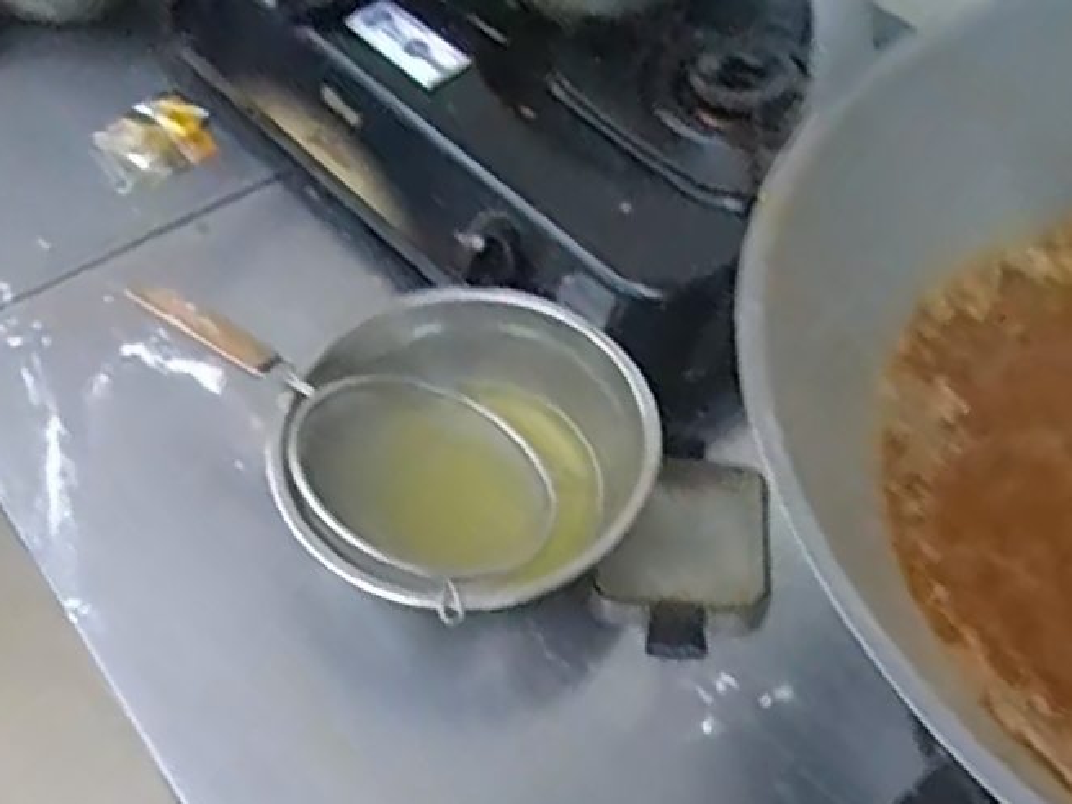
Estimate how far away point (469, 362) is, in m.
0.67
